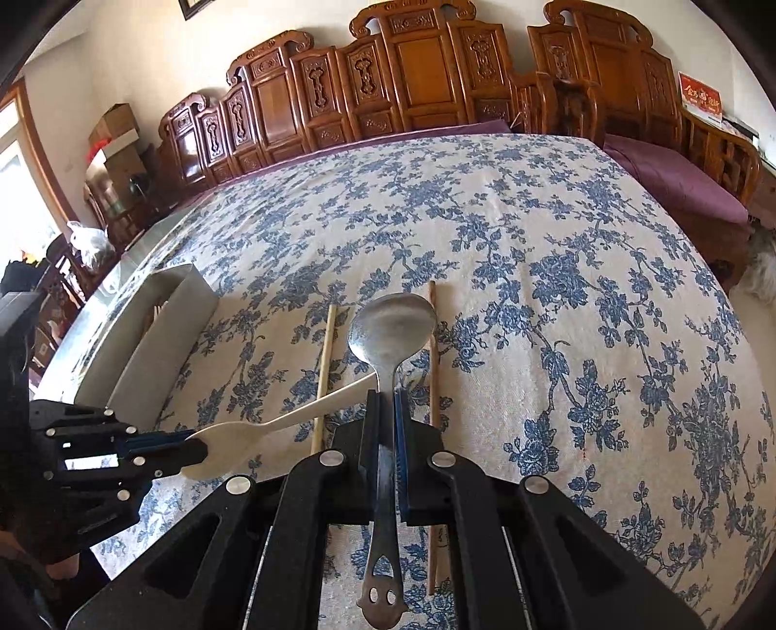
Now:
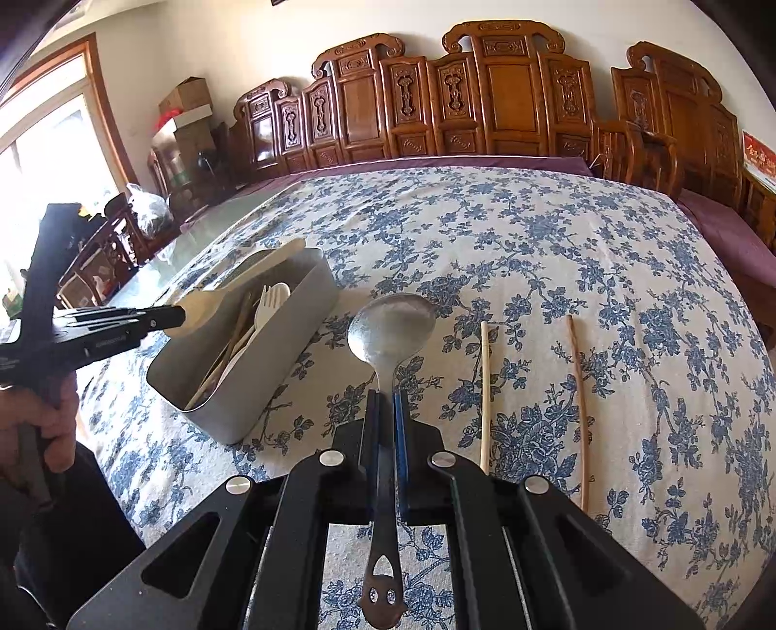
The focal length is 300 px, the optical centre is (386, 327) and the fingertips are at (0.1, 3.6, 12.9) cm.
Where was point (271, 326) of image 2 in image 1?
[145, 345]
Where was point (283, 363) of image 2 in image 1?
[166, 376]
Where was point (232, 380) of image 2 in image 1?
[118, 398]
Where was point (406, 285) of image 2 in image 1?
[272, 281]
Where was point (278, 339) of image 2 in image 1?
[155, 356]
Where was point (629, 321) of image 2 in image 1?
[513, 275]
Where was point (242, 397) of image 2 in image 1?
[133, 412]
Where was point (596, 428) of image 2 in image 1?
[454, 411]
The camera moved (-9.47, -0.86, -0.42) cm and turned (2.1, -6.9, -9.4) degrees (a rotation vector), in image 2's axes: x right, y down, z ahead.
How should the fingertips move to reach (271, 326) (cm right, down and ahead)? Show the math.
Same point in image 1: (145, 345)
Lens distortion: too large to triangulate
Depth ≈ 22.8 cm
Right of the camera ≈ -9.2 cm
Down from the camera ≈ -0.1 cm
From the fingertips = (right, down, depth) - fingertips = (-9.2, -0.1, 22.8) - (0.1, 3.6, 12.9) = (-9.3, -3.7, 9.9) cm
Between the fingers? no
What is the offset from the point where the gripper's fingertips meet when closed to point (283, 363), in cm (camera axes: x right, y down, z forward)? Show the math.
Same point in image 1: (166, 376)
Lens distortion: too large to triangulate
Depth ≈ 24.8 cm
Right of the camera ≈ -8.9 cm
Down from the camera ≈ 3.1 cm
From the fingertips = (right, down, depth) - fingertips = (-8.9, 3.1, 24.8) - (0.1, 3.6, 12.9) = (-9.0, -0.5, 11.9) cm
Between the fingers? no
